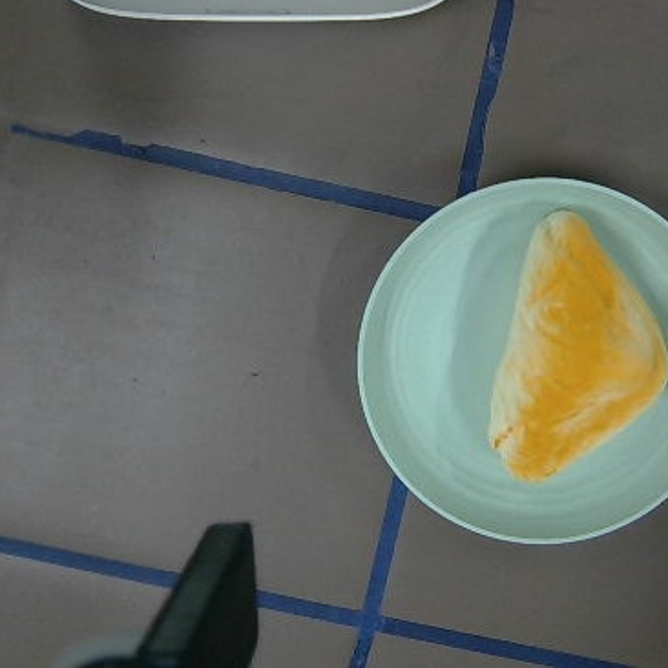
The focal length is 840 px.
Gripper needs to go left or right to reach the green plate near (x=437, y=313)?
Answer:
Left for the green plate near (x=437, y=313).
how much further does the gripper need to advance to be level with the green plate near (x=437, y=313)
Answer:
Around 12.0 inches forward.
